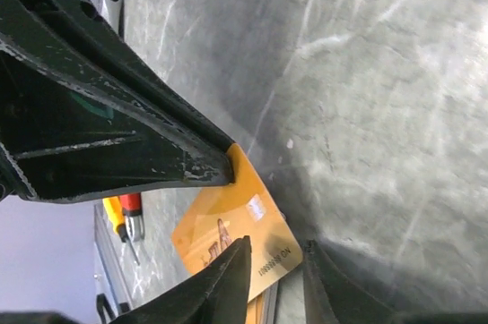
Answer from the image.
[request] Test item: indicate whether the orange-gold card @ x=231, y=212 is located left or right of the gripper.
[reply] left
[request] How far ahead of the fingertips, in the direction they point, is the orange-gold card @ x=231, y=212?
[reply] 0.022 m
